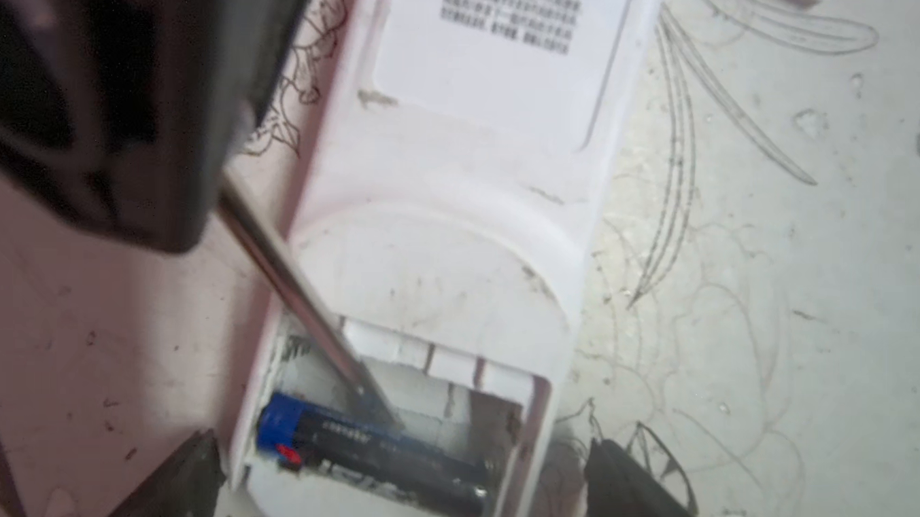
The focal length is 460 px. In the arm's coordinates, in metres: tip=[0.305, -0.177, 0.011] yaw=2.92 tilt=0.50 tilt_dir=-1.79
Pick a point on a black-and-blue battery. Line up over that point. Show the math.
Black-and-blue battery: pixel (374, 463)
Spot straight below the gripper: (396, 470)
Gap right in the image ≈ -0.004 m
Gap up in the image ≈ 0.005 m
Image right, in the arm's axes = (cos(yaw), sin(yaw)) = (cos(2.92), sin(2.92)) = (-0.976, 0.220)
Image up, in the arm's axes = (-sin(yaw), cos(yaw)) = (-0.220, -0.976)
Move = gap right × image right + gap up × image up = -0.004 × (-0.976, 0.220) + 0.005 × (-0.220, -0.976) = (0.003, -0.006) m
Target = tip + move = (0.305, -0.177) + (0.003, -0.006) = (0.308, -0.183) m
Distance to move = √(0.003² + (-0.006)²) = 0.007 m
Already lined up (within 0.02 m)? 0.007 < 0.02, so yes
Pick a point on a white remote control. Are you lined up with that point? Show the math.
White remote control: pixel (481, 126)
Spot straight below the gripper: (396, 470)
Gap right in the image ≈ 0.016 m
Gap up in the image ≈ 0.064 m
Image right, in the arm's axes = (cos(yaw), sin(yaw)) = (cos(2.92), sin(2.92)) = (-0.976, 0.220)
Image up, in the arm's axes = (-sin(yaw), cos(yaw)) = (-0.220, -0.976)
Move = gap right × image right + gap up × image up = 0.016 × (-0.976, 0.220) + 0.064 × (-0.220, -0.976) = (-0.030, -0.059) m
Target = tip + move = (0.305, -0.177) + (-0.030, -0.059) = (0.275, -0.236) m
Distance to move = √((-0.030)² + (-0.059)²) = 0.066 m
Lined up (within 0.02 m)? 0.066 ≥ 0.02, so no
